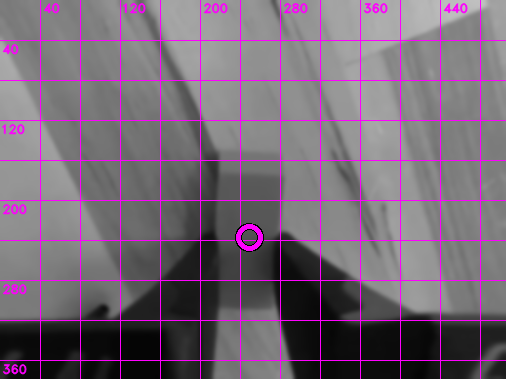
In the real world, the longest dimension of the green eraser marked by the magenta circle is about 4.6 cm.
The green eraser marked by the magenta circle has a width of 1.7 cm.
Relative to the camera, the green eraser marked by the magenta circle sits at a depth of 9.3 cm.
